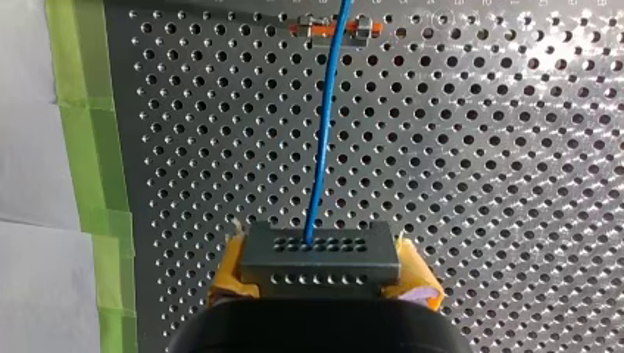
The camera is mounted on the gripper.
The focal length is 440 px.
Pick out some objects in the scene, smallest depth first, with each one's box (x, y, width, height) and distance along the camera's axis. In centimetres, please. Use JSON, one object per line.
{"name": "green tape", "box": [46, 0, 91, 353], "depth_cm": 35.9}
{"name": "white paper sheet", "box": [0, 103, 79, 128], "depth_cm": 41.0}
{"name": "white paper sheet", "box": [0, 222, 100, 131], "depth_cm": 45.3}

